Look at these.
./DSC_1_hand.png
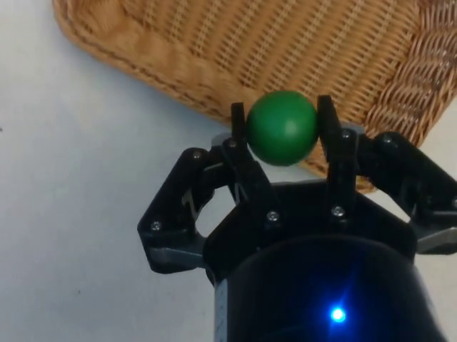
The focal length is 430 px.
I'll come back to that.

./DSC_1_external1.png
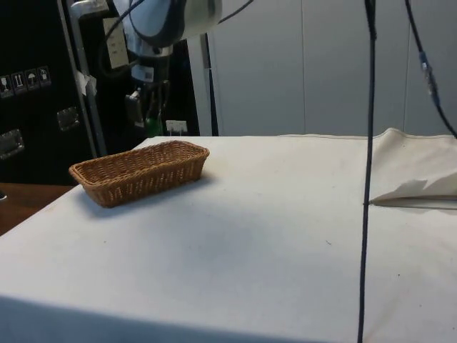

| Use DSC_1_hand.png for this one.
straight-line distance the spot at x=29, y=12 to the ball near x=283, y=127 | 26.3 centimetres |
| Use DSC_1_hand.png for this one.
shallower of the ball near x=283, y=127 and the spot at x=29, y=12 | the ball near x=283, y=127 |
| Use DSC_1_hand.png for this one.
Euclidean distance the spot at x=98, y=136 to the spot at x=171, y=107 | 7.3 centimetres |
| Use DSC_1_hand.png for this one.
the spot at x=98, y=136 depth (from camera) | 40.0 centimetres |
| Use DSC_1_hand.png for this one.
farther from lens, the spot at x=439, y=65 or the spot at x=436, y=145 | the spot at x=436, y=145 |
